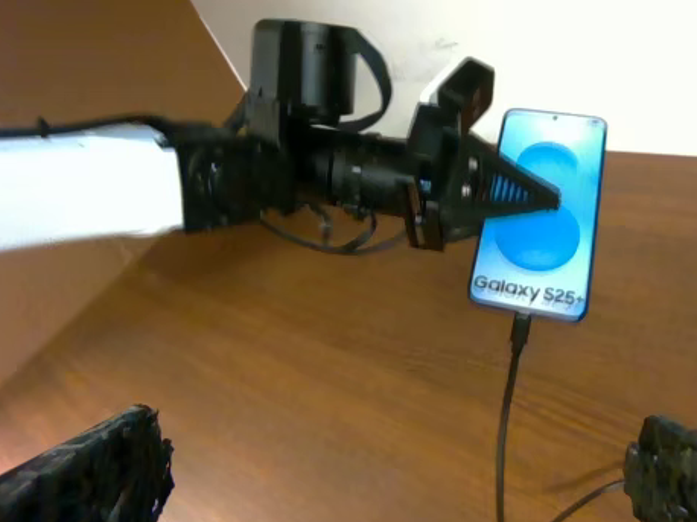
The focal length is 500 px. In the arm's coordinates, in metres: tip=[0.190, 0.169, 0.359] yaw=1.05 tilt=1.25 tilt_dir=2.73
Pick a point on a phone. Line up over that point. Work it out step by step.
Phone: at (536, 248)
Going straight down, the gripper lands: below the image
Offset right in the image ≈ 0.039 m
Offset up in the image ≈ 0.195 m
Image right, in the arm's axes = (cos(yaw), sin(yaw)) = (cos(1.05), sin(1.05)) = (0.498, 0.867)
Image up, in the arm's axes = (-sin(yaw), cos(yaw)) = (-0.867, 0.498)
Move = offset right × image right + offset up × image up = 0.039 × (0.498, 0.867) + 0.195 × (-0.867, 0.498) = (-0.150, 0.131) m
New position = tip + move = (0.190, 0.169) + (-0.150, 0.131) = (0.040, 0.300) m
Distance to move = √((-0.150)² + 0.131²) = 0.199 m
Lined up already (within 0.02 m)? 0.199 ≥ 0.02, so no
